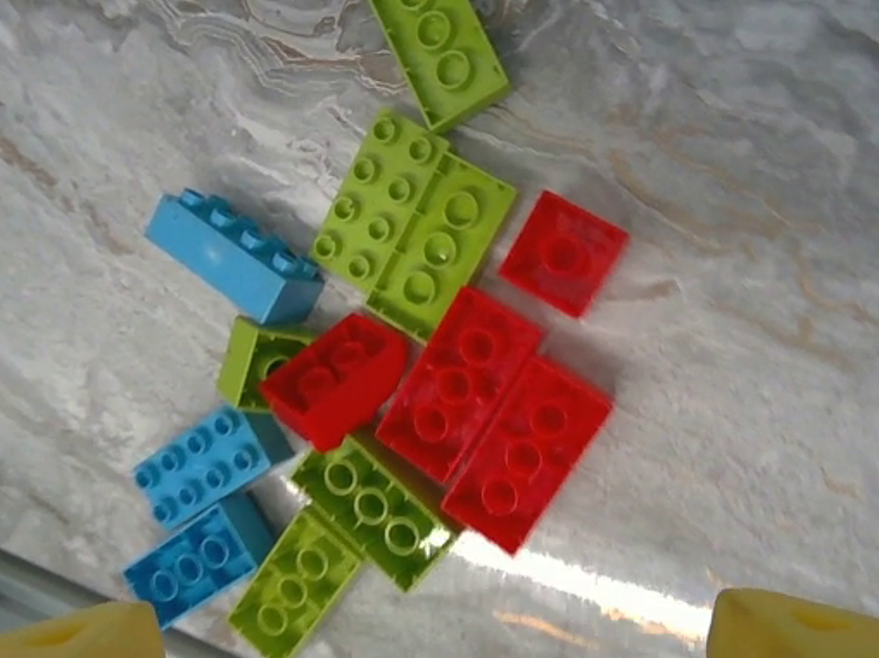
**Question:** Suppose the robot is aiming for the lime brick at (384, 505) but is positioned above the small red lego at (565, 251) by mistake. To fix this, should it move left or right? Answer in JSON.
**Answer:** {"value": "left"}

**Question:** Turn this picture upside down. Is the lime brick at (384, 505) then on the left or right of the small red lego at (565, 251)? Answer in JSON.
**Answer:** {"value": "right"}

